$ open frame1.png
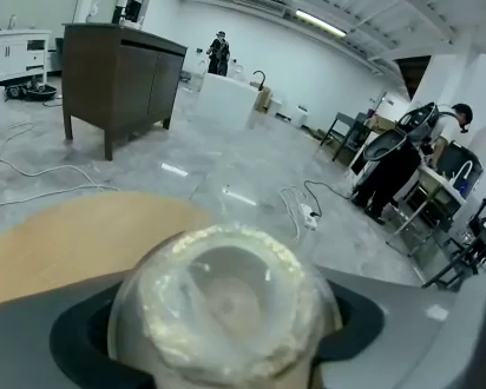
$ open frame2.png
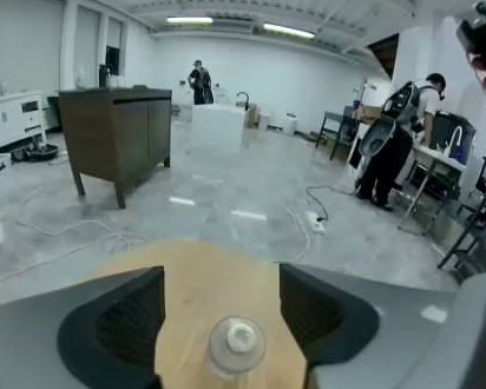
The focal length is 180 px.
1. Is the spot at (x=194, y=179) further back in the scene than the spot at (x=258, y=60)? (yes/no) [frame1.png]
No
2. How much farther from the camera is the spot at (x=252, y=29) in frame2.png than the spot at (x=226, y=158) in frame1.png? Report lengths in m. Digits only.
2.275
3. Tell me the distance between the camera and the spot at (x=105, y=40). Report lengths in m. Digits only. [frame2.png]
2.540
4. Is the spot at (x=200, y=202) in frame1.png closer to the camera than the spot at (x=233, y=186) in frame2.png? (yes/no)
Yes
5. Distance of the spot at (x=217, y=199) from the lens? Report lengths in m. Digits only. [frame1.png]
1.052
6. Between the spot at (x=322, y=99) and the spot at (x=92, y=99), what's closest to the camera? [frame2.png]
spot at (x=92, y=99)
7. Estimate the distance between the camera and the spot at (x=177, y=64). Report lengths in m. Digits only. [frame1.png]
1.135
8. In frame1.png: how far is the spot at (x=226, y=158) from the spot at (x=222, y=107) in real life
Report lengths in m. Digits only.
1.052
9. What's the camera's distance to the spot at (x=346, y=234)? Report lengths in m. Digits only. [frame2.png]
1.281
